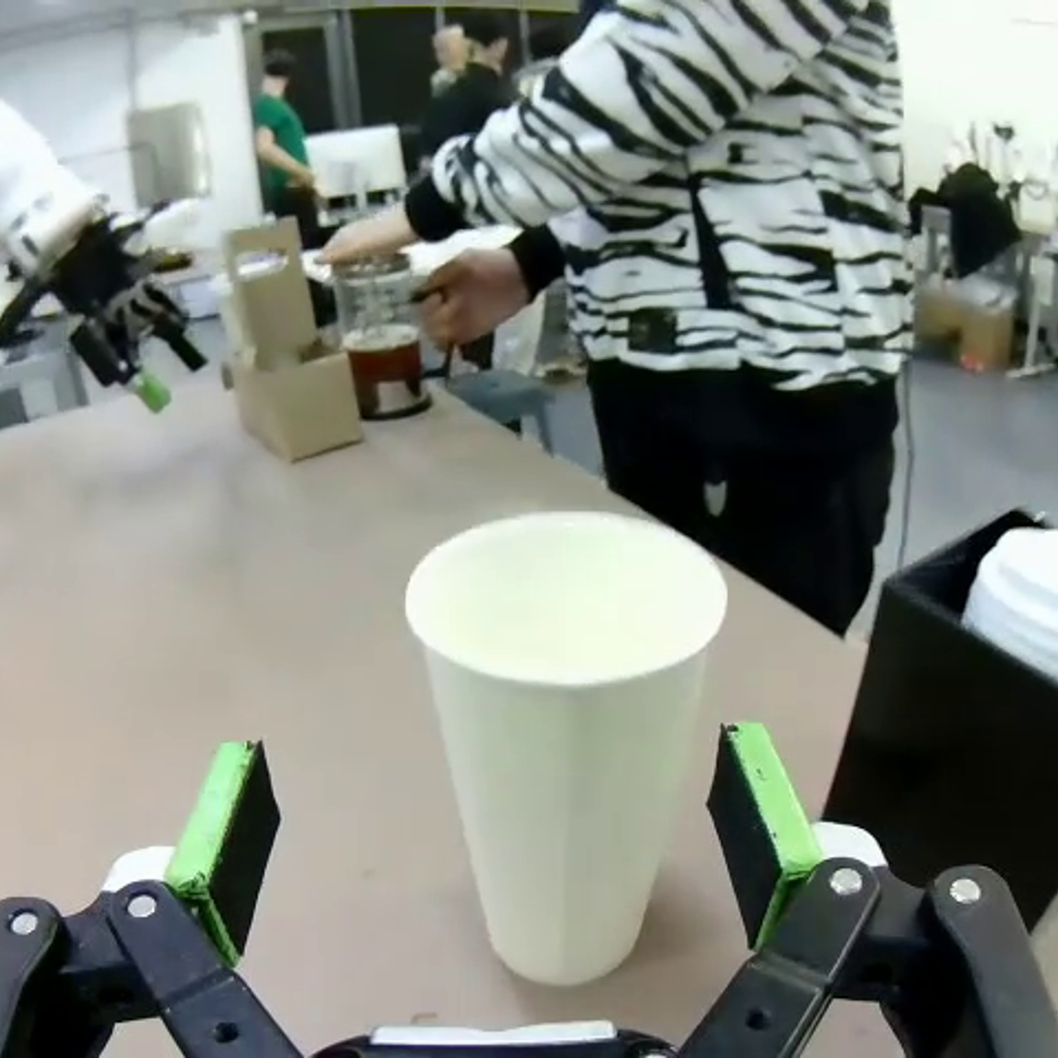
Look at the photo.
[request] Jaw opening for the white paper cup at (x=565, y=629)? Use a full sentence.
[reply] A grasp on the white paper cup at (x=565, y=629) requires a jaw opening of about 7.3 centimetres.
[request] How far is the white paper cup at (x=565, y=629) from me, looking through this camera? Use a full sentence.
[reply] The estimated depth of the white paper cup at (x=565, y=629) from the camera is 26.5 centimetres.
